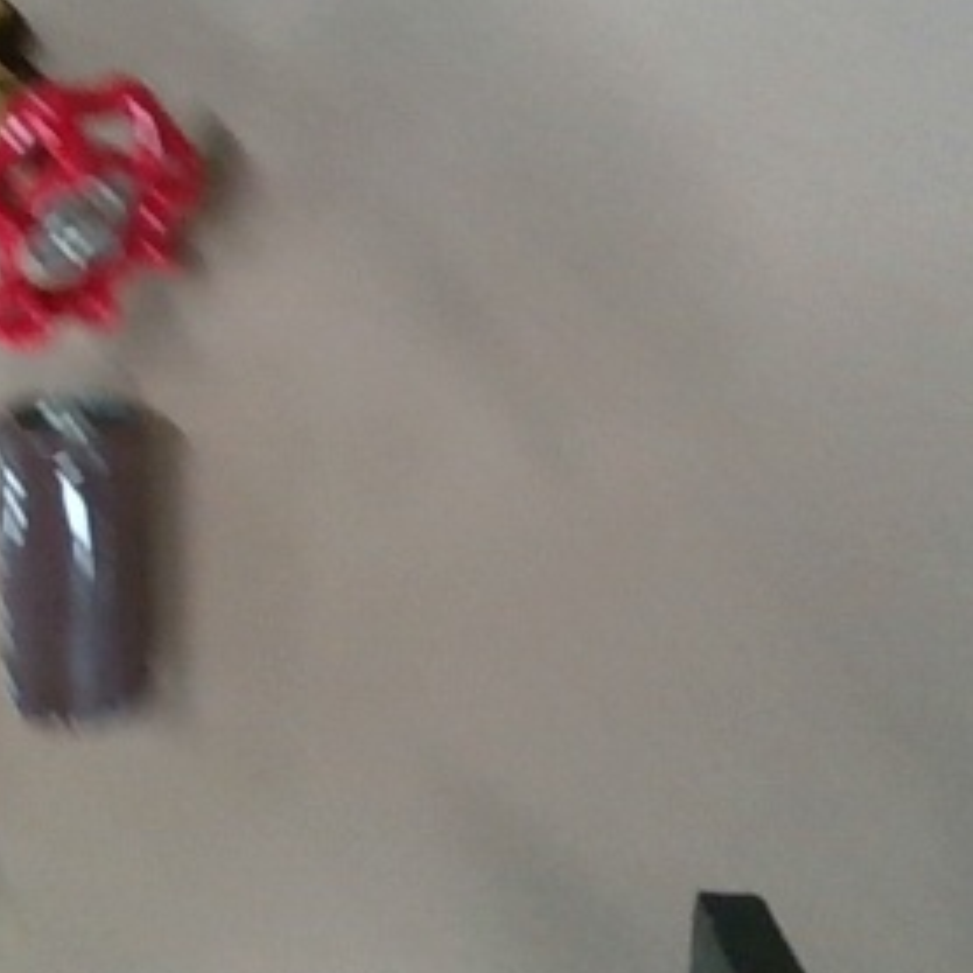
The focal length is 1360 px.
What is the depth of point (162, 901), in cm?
31.1
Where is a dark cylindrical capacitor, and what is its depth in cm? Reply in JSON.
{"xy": [71, 456], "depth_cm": 25.8}
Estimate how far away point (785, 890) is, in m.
0.251
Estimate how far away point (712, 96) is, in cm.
21.4
